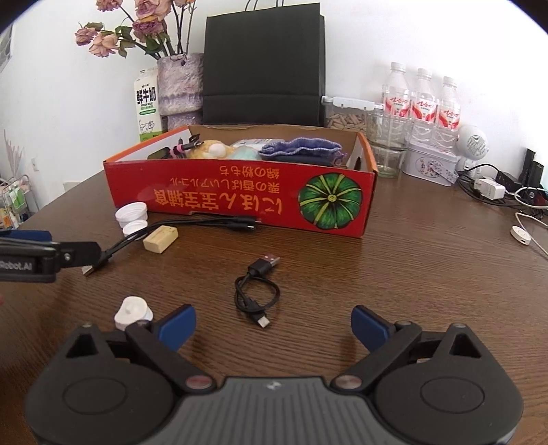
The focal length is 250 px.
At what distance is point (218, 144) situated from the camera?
290 mm

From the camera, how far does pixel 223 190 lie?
9.72 inches

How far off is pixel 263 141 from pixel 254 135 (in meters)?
0.037

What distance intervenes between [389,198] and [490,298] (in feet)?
0.658

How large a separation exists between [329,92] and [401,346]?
1.884ft

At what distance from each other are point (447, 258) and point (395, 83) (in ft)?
1.296

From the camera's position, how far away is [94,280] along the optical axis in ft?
0.624

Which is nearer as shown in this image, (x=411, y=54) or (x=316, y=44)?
(x=316, y=44)

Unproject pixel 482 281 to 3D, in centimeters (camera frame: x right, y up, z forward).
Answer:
(20.4, -3.4, 18.8)

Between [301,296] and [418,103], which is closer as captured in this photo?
[301,296]

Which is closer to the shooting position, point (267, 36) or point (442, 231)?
point (442, 231)

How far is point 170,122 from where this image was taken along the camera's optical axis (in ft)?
1.712

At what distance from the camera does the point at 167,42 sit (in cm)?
38.2

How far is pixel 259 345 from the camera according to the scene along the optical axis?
15.0 centimetres

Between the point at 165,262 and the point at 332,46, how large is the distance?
21.69 inches

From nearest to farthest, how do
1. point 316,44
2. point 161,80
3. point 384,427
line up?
point 384,427
point 316,44
point 161,80

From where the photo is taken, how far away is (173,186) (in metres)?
0.257

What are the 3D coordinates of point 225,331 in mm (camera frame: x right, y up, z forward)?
(-33, -55, 158)

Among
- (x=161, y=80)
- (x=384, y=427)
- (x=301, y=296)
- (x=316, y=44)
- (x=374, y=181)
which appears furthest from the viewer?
(x=161, y=80)

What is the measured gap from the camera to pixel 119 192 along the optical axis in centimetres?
28.3

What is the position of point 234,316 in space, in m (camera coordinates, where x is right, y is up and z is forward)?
(-0.028, -0.047, 0.168)

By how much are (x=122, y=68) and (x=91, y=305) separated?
0.799m

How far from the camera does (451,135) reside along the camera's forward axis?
0.410 metres
